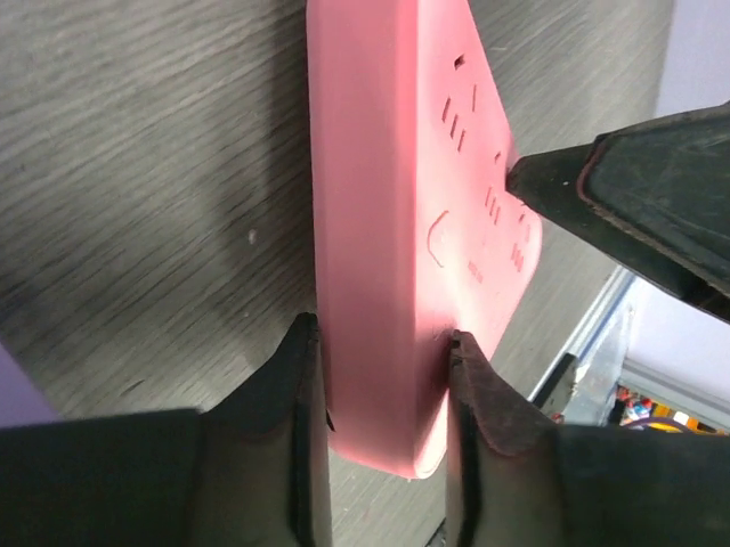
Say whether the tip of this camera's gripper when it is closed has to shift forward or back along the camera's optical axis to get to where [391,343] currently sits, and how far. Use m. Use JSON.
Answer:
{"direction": "back", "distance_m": 0.032}

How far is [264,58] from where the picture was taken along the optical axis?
0.397 feet

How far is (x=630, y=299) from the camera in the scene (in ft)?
1.84

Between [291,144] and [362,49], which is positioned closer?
[362,49]

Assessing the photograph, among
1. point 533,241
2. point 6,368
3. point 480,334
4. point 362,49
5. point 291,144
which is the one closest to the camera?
point 6,368

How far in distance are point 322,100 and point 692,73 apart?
0.45 meters

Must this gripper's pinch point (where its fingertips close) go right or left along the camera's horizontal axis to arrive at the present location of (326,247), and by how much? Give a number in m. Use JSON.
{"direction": "left", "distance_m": 0.018}

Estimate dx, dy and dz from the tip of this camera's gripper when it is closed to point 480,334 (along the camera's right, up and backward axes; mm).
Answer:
(29, -2, -12)

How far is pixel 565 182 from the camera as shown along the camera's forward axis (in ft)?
0.52

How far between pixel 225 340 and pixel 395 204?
68mm

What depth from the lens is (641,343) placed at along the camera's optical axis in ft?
2.17

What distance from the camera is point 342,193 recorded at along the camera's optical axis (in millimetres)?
111

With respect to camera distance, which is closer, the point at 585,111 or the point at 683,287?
the point at 683,287

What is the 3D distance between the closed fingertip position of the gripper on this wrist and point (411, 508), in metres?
0.19

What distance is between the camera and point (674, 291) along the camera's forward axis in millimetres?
165

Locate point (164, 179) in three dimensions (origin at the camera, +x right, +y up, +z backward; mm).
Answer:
(-45, 21, -115)

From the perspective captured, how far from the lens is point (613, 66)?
0.937 feet

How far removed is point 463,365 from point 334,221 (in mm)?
44

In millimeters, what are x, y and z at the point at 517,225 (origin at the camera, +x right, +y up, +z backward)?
(58, 19, -184)

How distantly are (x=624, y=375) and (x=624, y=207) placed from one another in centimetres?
71.8

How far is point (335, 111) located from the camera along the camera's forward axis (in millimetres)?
107

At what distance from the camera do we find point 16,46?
0.288 feet

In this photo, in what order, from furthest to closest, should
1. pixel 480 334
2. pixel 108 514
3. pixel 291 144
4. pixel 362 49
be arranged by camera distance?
pixel 480 334
pixel 291 144
pixel 362 49
pixel 108 514

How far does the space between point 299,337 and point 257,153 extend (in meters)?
0.05

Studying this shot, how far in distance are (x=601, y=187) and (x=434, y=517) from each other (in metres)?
0.31

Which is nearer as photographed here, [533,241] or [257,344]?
[257,344]

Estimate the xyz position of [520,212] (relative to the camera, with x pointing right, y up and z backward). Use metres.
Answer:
(0.060, 0.024, -0.187)
